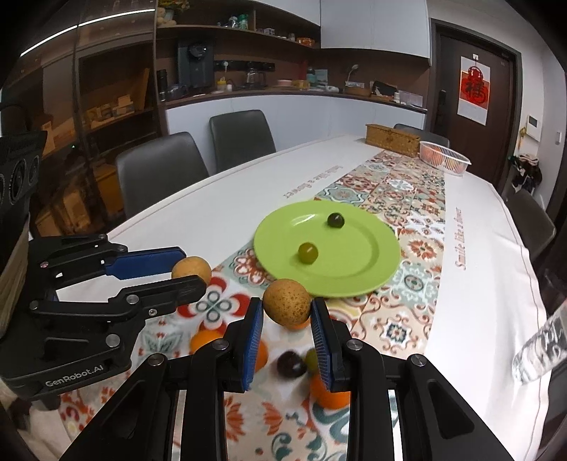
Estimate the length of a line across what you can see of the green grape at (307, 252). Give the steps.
Physical size ≈ 2.9 cm
Endpoints: (305, 264), (310, 243)
Size in the image = √((310 − 305)² + (264 − 243)²) = 22 px
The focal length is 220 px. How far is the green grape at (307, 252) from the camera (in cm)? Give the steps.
Depth = focal length × physical size / size in the image = 220 × 2.9 / 22 = 29.0 cm
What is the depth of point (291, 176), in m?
0.56
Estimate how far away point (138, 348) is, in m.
0.19
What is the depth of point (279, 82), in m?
1.47
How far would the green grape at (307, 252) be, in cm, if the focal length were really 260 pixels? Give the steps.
Depth = focal length × physical size / size in the image = 260 × 2.9 / 22 = 34.3 cm
